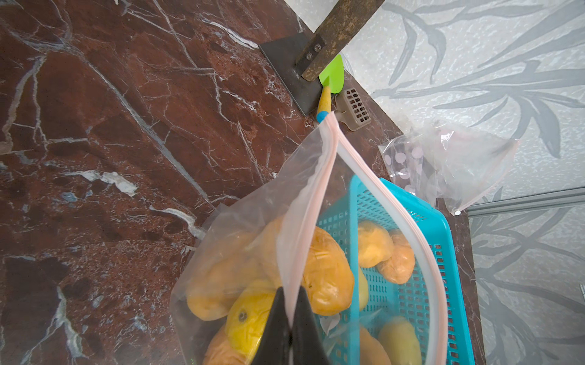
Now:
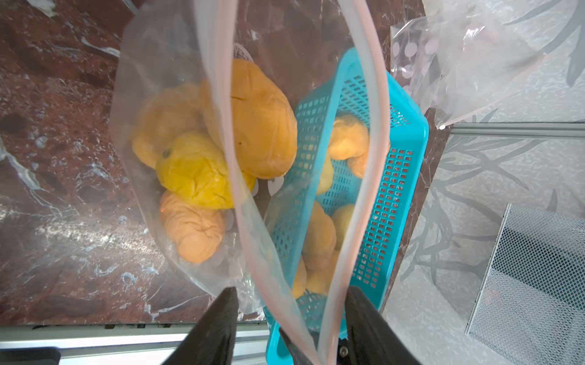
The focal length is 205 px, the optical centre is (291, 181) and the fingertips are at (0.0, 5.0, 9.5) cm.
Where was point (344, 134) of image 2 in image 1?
[367, 241]
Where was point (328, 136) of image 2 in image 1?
[356, 249]
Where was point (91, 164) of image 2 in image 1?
[134, 317]
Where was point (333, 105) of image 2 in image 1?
[354, 220]
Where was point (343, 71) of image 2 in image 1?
[354, 190]
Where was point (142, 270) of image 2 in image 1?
out of view
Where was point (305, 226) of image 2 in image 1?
[357, 361]
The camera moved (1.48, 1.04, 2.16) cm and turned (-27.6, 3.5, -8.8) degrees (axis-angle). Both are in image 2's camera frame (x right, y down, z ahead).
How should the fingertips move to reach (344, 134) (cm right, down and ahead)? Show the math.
In image 1: (367, 241)
Lens distortion: small, but non-square pixels can throw off triangulation
Depth ≈ 30.7 cm
Right of the camera ≈ 7.9 cm
Down from the camera ≈ -6.6 cm
From the fingertips = (right, down, depth) - fingertips = (7.9, -6.6, 30.7) - (0.0, 5.0, 9.5) = (7.9, -11.6, 21.2) cm
Between the fingers? no
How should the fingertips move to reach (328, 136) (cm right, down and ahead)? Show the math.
In image 1: (356, 249)
Lens distortion: small, but non-square pixels can throw off triangulation
Depth ≈ 21.0 cm
Right of the camera ≈ 3.8 cm
Down from the camera ≈ -4.3 cm
From the fingertips = (right, down, depth) - fingertips = (3.8, -4.3, 21.0) - (0.0, 5.0, 9.5) = (3.8, -9.3, 11.5) cm
Between the fingers? no
